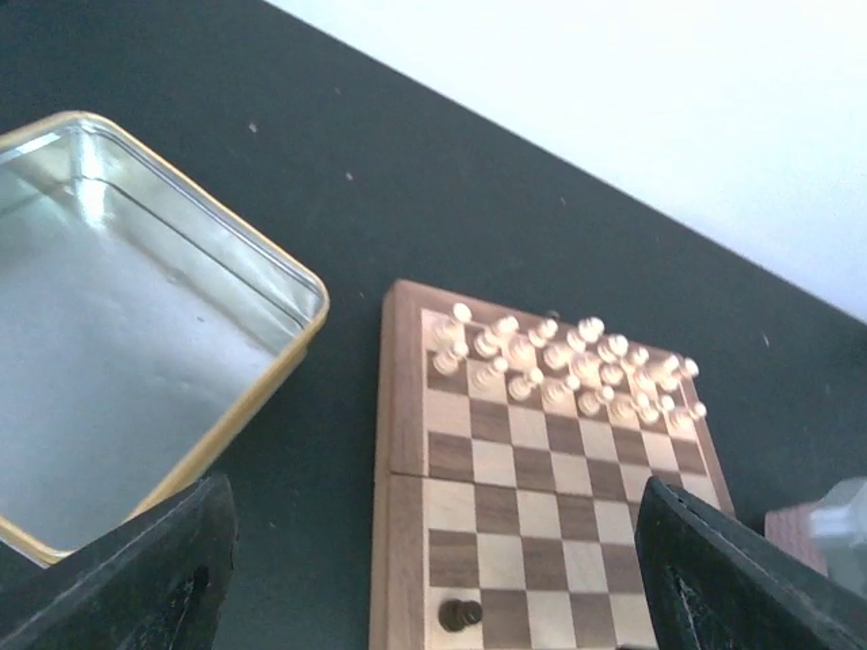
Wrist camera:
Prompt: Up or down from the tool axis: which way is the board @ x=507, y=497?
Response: You'd move down.

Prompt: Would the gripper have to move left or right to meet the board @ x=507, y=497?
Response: Confirmed: right.

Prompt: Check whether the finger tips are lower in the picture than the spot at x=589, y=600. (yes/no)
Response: No.

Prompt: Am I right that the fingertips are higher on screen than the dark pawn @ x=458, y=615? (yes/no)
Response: Yes.

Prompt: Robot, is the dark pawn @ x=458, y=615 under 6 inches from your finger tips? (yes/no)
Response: No.

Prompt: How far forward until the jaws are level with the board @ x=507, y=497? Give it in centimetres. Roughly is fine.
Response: 18 centimetres along the approach axis.

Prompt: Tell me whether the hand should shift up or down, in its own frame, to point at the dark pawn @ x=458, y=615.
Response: Move down.

